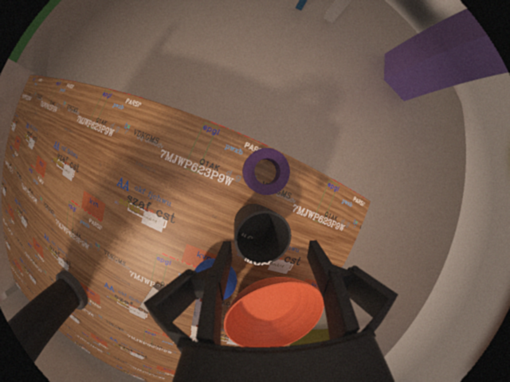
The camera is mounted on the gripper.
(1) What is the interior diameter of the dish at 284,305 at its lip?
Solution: About 14.3 centimetres.
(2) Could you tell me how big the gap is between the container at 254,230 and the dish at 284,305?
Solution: About 4.0 centimetres.
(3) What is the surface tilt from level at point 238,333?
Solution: About 67 degrees.
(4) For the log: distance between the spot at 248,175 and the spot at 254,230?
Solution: About 7.4 centimetres.
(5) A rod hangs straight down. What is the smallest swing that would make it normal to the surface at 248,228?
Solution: About 0 degrees.
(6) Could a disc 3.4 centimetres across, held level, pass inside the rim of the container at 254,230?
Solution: Yes.
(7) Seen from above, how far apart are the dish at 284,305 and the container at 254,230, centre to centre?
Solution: About 14.2 centimetres.
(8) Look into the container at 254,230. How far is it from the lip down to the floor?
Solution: About 6.3 centimetres.
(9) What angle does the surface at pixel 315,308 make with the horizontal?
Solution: About 71 degrees.
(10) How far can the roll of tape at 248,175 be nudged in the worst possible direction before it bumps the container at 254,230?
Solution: About 1.3 centimetres.
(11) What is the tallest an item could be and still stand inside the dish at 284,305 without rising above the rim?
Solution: About 4.8 centimetres.
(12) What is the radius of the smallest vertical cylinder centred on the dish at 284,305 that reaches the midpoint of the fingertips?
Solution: About 14.2 centimetres.
